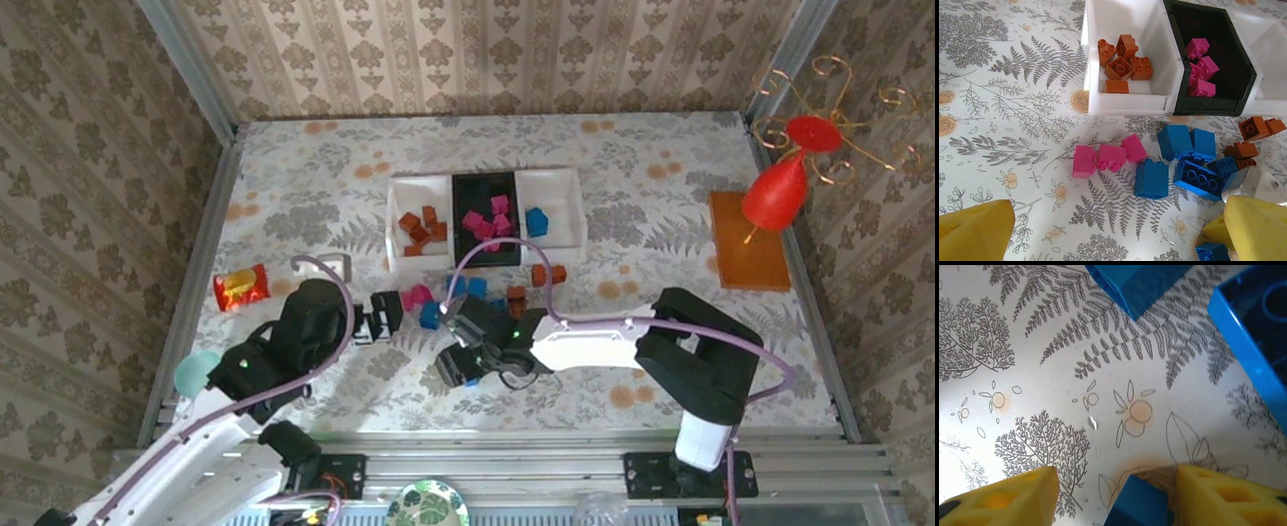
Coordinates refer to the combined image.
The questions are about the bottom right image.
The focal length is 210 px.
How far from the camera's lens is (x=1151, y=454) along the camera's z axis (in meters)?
0.098

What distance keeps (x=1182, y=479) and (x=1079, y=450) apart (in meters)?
0.051

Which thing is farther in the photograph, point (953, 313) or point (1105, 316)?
point (953, 313)

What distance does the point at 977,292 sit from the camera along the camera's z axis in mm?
126

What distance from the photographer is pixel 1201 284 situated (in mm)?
93

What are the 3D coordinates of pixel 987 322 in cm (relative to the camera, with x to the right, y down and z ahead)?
(-7.5, -4.3, 12.4)

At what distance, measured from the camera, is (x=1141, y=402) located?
0.099 metres

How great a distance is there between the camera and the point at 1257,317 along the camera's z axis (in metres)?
0.071

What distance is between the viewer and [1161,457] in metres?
0.097

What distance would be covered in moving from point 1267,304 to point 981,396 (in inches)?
5.63

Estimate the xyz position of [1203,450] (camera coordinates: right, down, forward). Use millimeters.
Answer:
(39, 24, 92)

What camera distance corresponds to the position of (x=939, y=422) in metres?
0.132

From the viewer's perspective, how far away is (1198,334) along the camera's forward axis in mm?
94

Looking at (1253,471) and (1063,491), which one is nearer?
(1253,471)

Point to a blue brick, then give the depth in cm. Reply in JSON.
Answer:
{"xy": [1141, 506], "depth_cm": 7.7}

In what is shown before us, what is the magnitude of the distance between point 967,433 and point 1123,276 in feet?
0.404

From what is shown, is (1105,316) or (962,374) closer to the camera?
(1105,316)
